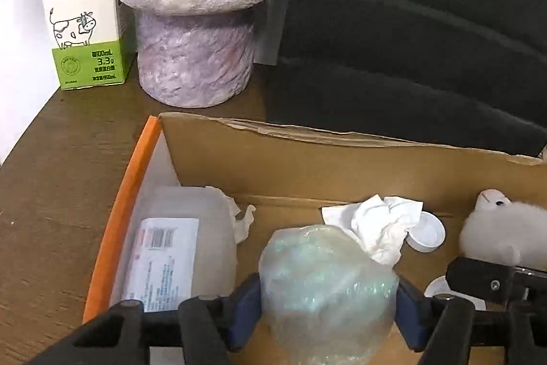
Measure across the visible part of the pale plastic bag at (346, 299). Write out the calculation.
Real span ≈ 4.9 cm
Opposite edges: (263, 309), (395, 294)
Apparent span = √((395 − 263)² + (309 − 294)²) = 133 px
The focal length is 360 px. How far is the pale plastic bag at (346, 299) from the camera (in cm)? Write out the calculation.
Distance from the camera = focal length × real span / apparent span = 360 × 4.9 / 133 = 13.3 cm
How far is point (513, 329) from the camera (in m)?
0.077
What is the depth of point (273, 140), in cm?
19.5
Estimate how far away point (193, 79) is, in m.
0.265
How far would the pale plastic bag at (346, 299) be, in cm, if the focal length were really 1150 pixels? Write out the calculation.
Distance from the camera = focal length × real span / apparent span = 1150 × 4.9 / 133 = 42.4 cm
